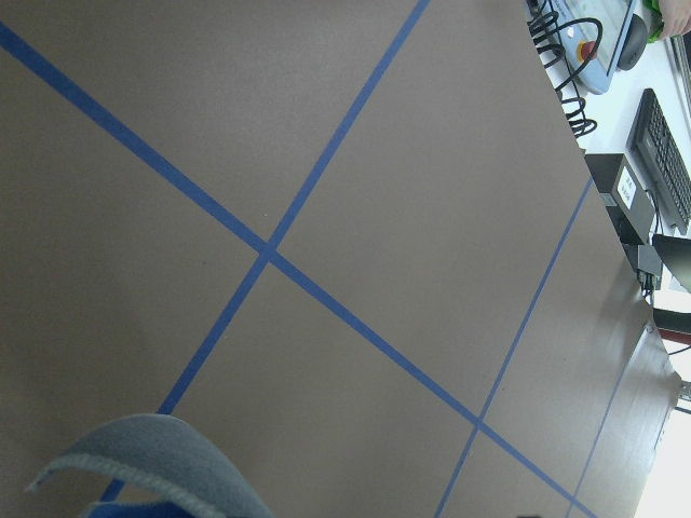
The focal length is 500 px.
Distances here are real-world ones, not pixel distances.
As the crow flies, the spot at <324, 223> to the spot at <656, 286> is 103.1 cm.
Measured point to point, the spot at <91, 198> and the spot at <667, 68> are 131.3 cm apart.
The scene depth at the spot at <91, 198> is 30.1 cm.
The range from the camera to the spot at <656, 286> is 114.6 cm.
The distance from the camera to the spot at <644, 90> is 107.5 cm.
